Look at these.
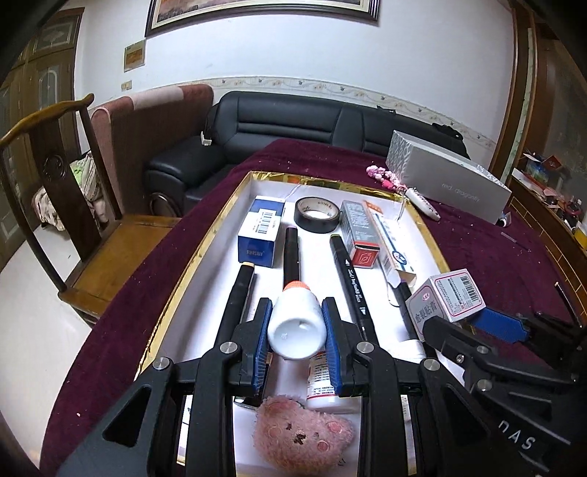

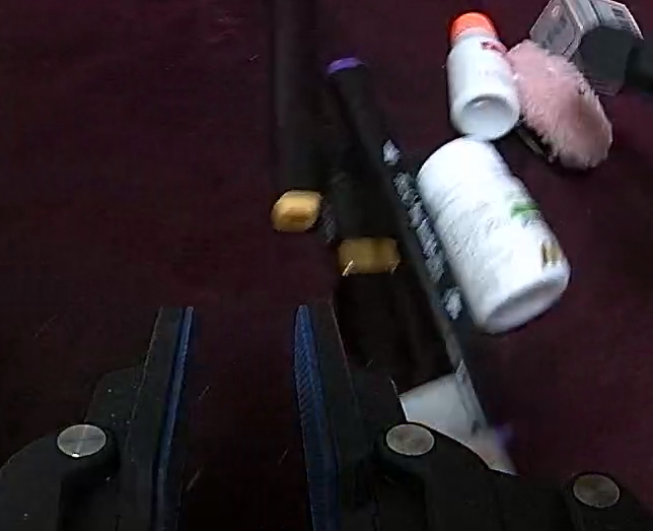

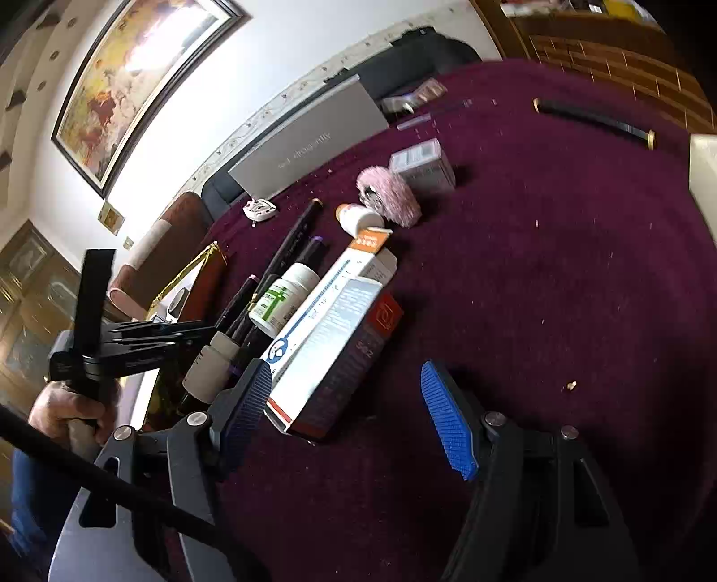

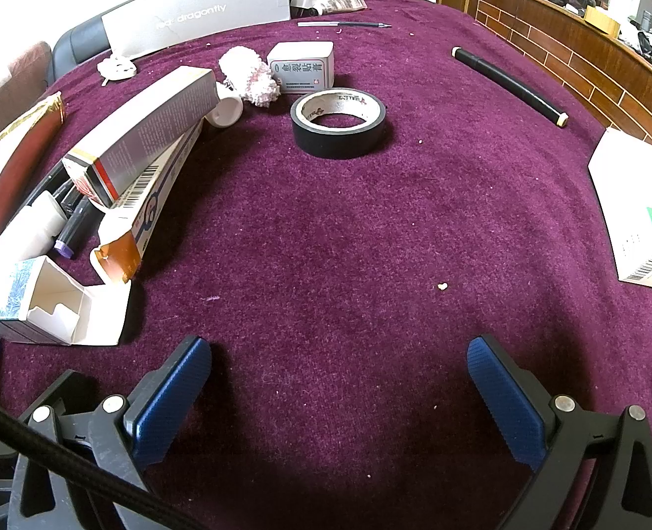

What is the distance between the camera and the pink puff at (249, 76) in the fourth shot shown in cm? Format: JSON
{"value_cm": 17.2}

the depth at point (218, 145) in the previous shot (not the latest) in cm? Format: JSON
{"value_cm": 148.0}

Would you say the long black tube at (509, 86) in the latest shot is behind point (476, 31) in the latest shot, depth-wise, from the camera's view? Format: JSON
{"value": false}

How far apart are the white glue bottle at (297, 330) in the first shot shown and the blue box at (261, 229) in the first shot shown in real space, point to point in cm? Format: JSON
{"value_cm": 12.4}

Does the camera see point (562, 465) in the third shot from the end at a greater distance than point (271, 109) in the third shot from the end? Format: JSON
{"value": false}

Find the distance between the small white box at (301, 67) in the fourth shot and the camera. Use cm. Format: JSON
{"value_cm": 19.2}

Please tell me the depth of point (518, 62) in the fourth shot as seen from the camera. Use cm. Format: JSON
{"value_cm": 25.0}

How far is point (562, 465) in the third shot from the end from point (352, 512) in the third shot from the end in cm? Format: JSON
{"value_cm": 13.8}

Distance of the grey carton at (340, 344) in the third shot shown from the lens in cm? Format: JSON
{"value_cm": 13.8}

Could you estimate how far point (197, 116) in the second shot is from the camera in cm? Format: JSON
{"value_cm": 20.7}

